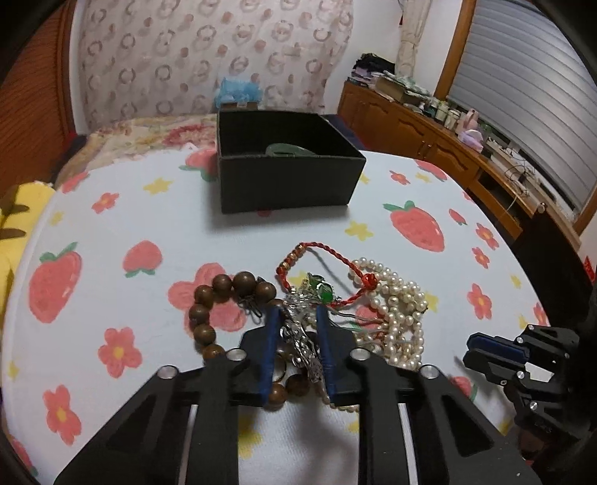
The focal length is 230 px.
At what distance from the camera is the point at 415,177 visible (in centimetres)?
32.5

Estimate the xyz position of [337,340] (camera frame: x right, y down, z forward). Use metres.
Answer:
(0.016, 0.036, 0.089)

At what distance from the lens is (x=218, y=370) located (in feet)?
0.219

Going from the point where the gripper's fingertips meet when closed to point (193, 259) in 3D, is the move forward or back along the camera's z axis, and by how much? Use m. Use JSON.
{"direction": "forward", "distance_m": 0.030}

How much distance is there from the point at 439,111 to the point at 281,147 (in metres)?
1.773

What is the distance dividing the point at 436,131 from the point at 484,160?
13.96 inches

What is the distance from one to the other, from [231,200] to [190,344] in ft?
0.387

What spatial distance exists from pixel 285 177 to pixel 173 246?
0.107 meters

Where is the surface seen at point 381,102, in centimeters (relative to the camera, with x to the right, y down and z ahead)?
(65.2, -119.2, 143.8)

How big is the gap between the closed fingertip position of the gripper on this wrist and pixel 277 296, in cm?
2.9

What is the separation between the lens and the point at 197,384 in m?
0.065

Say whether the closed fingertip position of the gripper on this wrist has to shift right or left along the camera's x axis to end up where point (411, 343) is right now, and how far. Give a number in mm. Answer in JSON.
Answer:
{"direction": "right", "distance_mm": 79}

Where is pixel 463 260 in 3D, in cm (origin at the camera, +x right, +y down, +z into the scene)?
(19.5, 0.8, 22.1)

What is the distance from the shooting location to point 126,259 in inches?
5.76

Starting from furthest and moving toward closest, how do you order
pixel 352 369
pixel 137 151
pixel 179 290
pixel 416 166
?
1. pixel 137 151
2. pixel 416 166
3. pixel 179 290
4. pixel 352 369

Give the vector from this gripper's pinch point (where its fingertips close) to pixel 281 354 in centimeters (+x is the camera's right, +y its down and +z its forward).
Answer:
(-1.0, 2.4, -0.6)

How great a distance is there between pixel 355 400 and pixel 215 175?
0.785ft

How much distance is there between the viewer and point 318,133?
0.260 meters

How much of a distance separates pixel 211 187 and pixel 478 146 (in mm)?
1516

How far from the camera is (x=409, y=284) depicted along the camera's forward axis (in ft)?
0.545

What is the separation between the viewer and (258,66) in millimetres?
1428

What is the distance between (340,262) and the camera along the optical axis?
0.184 metres

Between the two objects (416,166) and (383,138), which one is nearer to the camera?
(416,166)

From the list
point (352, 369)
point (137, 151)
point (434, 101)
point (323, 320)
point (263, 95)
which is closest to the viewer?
point (352, 369)

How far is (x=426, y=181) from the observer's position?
0.328 m

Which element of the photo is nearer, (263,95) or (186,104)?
(186,104)

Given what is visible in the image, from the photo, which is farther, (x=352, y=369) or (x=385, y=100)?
(x=385, y=100)
